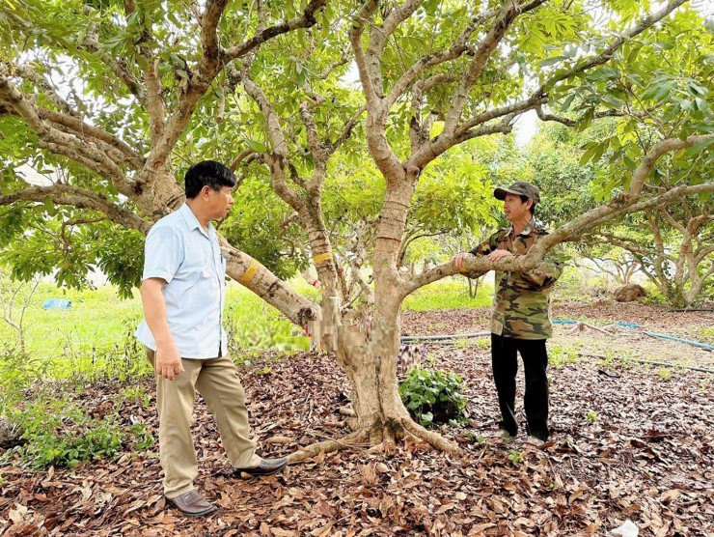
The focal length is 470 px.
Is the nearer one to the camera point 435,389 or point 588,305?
point 435,389

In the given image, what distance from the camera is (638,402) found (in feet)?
13.3

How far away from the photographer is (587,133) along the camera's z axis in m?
12.2

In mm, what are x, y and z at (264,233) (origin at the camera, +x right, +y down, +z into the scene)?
(-1209, -462, 6176)

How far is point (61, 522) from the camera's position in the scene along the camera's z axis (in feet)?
7.79

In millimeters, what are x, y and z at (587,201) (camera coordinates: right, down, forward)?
(5941, -1731, 12156)

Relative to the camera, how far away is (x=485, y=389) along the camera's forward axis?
4.39 m

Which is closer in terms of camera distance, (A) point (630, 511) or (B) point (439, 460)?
(A) point (630, 511)

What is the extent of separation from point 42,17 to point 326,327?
237 centimetres

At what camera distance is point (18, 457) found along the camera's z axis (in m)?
3.29

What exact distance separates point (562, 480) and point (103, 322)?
9065 mm

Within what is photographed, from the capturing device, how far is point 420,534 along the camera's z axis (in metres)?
2.15

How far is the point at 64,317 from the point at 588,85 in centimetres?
1035

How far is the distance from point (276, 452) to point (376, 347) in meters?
0.95

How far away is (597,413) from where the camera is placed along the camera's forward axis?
3695mm

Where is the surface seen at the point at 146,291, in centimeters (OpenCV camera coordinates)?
(-96, 10, 215)

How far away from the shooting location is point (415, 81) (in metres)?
3.69

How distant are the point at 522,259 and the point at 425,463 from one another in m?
1.34

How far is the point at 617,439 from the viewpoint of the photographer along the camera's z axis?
3168mm

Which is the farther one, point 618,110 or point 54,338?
point 54,338

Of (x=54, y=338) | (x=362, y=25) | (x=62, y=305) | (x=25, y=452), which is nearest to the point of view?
(x=362, y=25)

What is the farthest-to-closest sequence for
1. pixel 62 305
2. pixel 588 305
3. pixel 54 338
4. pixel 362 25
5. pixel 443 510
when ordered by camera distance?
1. pixel 588 305
2. pixel 62 305
3. pixel 54 338
4. pixel 362 25
5. pixel 443 510

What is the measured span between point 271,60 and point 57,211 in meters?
2.39
